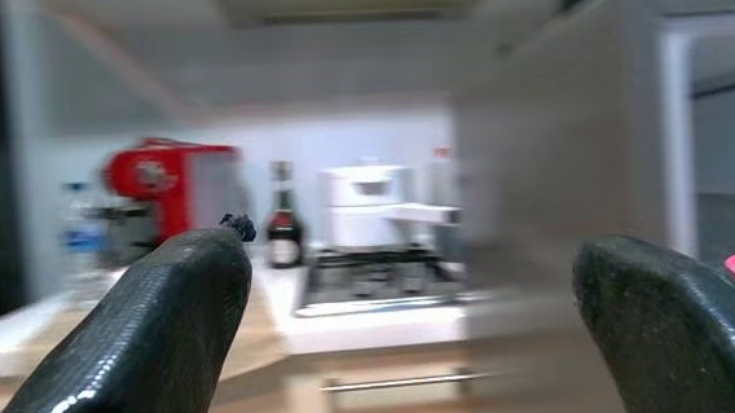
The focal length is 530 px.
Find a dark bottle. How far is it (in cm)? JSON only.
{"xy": [285, 231], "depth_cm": 113.5}
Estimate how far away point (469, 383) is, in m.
0.742
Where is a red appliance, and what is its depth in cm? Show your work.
Location: (190, 180)
Opposite edges: (126, 196), (237, 167)
Size in pixels = √((237 − 126)² + (196 − 167)²) = 115 px
Physical size ≈ 21.3 cm
Distance from the camera = focal length × physical size ÷ size in pixels = 530 × 21.3 ÷ 115 = 98.2 cm
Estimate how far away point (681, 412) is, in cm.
7.0
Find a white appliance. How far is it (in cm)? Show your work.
Location: (372, 211)
Opposite edges: (389, 164), (395, 248)
Size in pixels = √((395 − 389)² + (248 − 164)²) = 84 px
Physical size ≈ 16.3 cm
Distance from the camera = focal length × physical size ÷ size in pixels = 530 × 16.3 ÷ 84 = 102.8 cm
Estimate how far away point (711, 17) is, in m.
0.311
